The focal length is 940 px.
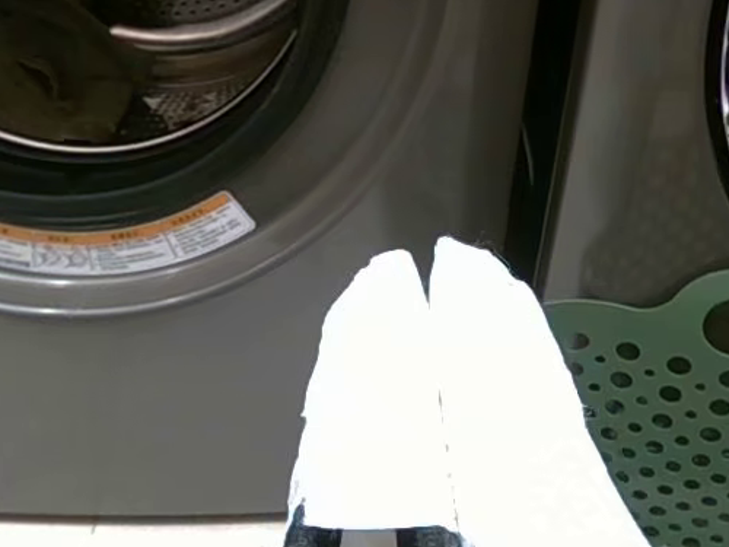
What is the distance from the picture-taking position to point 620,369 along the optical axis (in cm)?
76.2

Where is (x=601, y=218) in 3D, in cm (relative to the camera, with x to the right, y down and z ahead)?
(17.3, -4.0, 70.6)

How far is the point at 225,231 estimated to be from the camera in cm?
74.3

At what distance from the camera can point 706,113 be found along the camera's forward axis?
2.062 feet

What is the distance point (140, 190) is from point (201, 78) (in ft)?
1.31

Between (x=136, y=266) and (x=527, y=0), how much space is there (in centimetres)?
35.8

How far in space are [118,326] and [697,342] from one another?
0.46 meters

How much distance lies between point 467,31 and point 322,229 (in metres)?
0.18

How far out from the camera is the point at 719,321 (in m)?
0.72

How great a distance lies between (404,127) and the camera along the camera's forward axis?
0.66 metres

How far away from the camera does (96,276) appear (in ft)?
2.47

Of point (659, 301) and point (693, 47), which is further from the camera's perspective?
point (659, 301)

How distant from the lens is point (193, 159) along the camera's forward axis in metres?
0.74

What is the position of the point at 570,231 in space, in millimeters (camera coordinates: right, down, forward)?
(154, -31, 726)

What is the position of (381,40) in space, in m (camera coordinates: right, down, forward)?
(0.009, -0.158, 0.655)

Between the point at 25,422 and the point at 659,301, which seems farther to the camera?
the point at 25,422

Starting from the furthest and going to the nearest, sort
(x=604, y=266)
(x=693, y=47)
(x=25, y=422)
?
1. (x=25, y=422)
2. (x=604, y=266)
3. (x=693, y=47)

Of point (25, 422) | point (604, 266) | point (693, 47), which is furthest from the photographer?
point (25, 422)

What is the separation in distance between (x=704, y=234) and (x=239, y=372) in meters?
0.39

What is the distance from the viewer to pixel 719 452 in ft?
2.54

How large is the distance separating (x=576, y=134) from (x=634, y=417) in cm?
25.1

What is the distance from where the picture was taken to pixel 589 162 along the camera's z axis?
2.247ft
